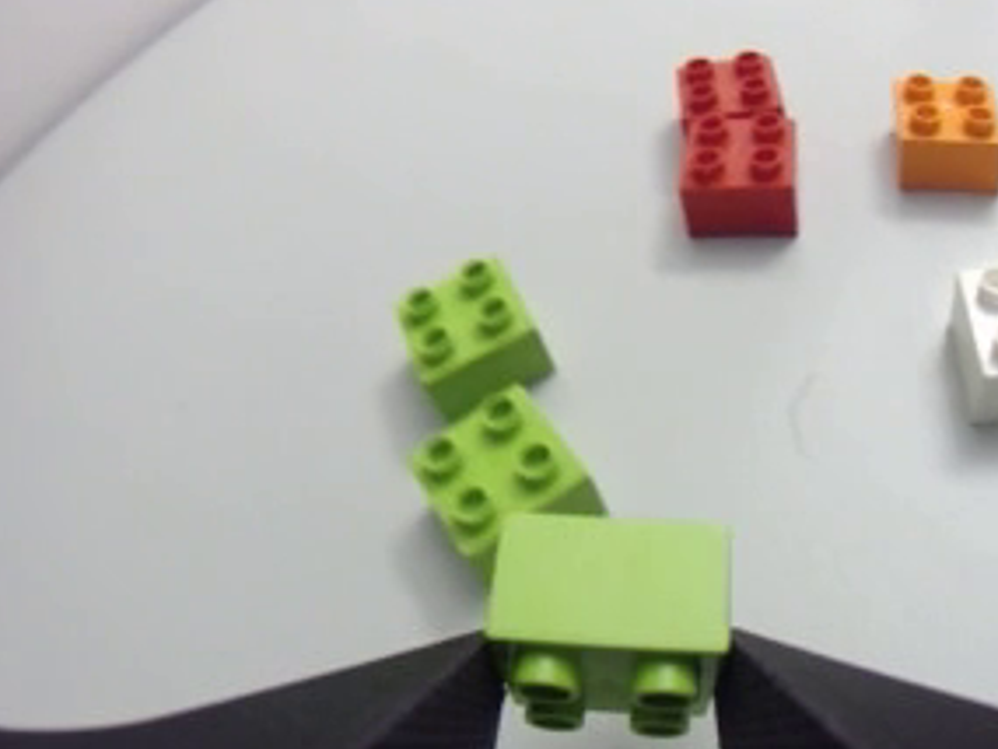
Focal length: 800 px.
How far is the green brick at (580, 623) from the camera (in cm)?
10.2
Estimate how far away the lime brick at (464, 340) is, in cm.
19.7
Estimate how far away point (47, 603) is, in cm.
20.6
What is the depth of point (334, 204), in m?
0.27
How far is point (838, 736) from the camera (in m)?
0.06
